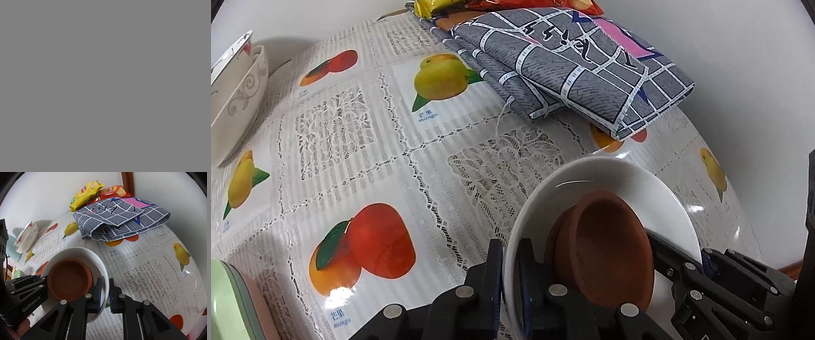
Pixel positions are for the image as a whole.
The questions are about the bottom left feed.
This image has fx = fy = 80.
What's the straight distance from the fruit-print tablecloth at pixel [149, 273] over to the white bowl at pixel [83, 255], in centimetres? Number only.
12.1

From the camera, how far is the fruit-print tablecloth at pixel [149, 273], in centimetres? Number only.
13.1

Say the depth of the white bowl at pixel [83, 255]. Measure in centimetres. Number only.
12.5

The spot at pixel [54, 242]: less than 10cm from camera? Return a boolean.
false

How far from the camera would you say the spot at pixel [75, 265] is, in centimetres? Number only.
12.0

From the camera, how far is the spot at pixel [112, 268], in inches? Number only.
6.0

